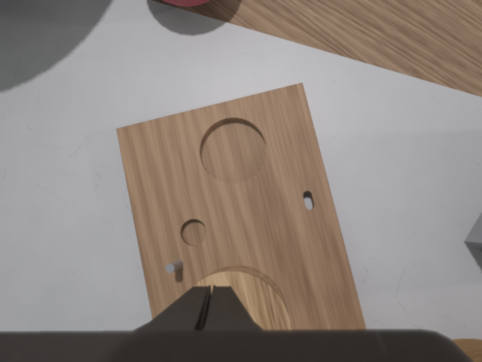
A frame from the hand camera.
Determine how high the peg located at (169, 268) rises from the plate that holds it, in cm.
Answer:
2.0 cm
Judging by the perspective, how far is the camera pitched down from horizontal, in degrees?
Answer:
82°
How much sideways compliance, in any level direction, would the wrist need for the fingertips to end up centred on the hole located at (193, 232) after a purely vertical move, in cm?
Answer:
2.9 cm
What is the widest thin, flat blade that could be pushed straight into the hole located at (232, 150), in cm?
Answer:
3.6 cm
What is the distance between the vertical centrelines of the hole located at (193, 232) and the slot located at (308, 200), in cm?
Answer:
6.3 cm
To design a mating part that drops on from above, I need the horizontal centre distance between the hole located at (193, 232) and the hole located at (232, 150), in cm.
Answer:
4.8 cm
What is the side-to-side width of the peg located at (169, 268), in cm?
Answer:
0.4 cm
